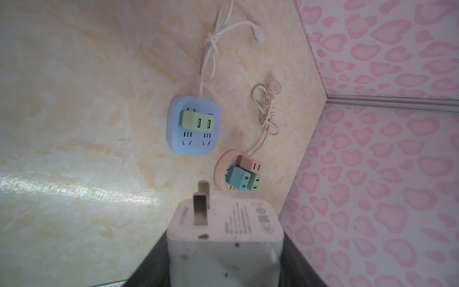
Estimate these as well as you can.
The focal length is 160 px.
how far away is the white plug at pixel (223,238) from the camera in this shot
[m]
approx. 0.072 m
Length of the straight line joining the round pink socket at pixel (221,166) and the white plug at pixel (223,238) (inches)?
approx. 11.9 in
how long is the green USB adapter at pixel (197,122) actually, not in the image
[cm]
approx. 5.3 cm
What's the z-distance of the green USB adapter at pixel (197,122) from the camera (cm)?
approx. 23.9 cm
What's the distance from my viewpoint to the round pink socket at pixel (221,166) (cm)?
approx. 37.5 cm
